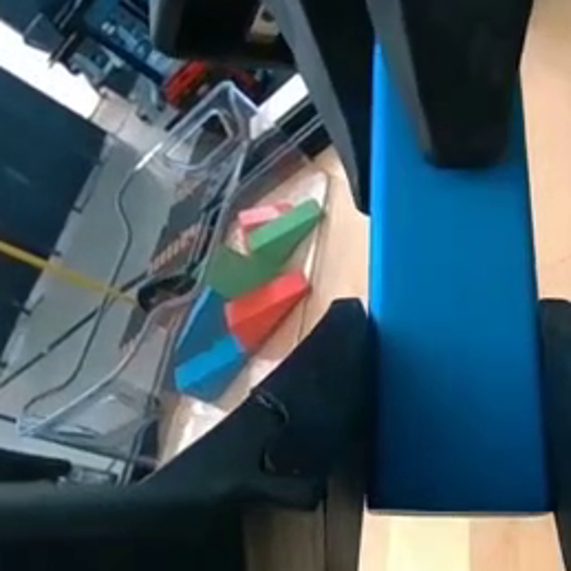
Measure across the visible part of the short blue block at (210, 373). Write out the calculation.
Actual size ≈ 5.1 cm
Edges: (184, 391), (243, 352)
Size in pixels = √((243 - 184)² + (391 - 352)²) = 71 px
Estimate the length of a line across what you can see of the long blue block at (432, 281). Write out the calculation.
Actual size ≈ 2.3 cm
Edges: (370, 281), (533, 283)
Size in pixels = √((533 - 370)² + (283 - 281)²) = 163 px
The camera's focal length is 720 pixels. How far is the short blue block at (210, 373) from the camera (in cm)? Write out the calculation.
Depth = focal length · actual size / size in pixels = 720 · 5.1 / 71 = 51.7 cm
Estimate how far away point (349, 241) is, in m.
0.500
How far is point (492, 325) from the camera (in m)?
0.097
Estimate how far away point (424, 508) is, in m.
0.089
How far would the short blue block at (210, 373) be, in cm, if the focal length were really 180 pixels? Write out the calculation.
Depth = focal length · actual size / size in pixels = 180 · 5.1 / 71 = 12.9 cm
